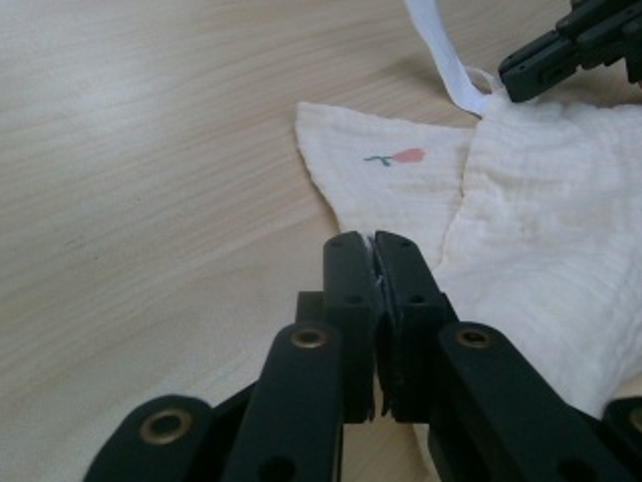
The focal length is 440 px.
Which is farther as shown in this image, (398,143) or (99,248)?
(398,143)

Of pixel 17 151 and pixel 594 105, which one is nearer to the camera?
pixel 17 151

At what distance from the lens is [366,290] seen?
84 millimetres

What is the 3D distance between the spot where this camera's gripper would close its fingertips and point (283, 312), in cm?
5.3

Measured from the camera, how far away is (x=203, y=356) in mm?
142

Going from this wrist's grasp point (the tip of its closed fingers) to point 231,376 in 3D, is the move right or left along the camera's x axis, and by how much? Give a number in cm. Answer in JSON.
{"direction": "left", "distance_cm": 3.9}

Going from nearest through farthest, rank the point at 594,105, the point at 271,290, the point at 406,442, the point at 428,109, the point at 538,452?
the point at 538,452, the point at 406,442, the point at 271,290, the point at 428,109, the point at 594,105

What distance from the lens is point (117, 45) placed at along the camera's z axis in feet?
0.760

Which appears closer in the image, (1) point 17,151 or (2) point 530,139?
(1) point 17,151

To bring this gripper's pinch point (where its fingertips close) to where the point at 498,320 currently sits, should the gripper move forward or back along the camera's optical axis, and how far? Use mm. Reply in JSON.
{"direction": "forward", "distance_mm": 33}

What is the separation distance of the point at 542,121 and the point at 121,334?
25.5cm

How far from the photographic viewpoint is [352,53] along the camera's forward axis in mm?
277

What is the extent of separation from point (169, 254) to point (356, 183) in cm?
9.0

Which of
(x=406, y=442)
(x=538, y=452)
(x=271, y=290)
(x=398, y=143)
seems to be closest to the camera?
(x=538, y=452)

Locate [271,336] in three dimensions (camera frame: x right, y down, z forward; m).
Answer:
(-0.017, 0.033, 0.151)

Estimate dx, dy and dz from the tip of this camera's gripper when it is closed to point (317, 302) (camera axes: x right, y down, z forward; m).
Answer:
(-0.011, 0.005, -0.023)

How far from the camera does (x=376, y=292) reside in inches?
3.49

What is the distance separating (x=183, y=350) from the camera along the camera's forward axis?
0.465 feet

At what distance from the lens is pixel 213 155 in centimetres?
19.7

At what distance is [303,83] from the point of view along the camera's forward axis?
0.246 meters

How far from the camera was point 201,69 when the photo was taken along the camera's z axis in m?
0.234

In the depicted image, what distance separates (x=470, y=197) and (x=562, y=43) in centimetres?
13.0

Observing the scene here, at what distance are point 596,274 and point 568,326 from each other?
0.114 ft

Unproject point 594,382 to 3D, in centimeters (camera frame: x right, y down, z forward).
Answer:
(8.8, 4.6, 13.8)

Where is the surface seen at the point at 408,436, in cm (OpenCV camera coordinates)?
(2.8, 6.4, 14.1)

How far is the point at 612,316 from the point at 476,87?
178 mm
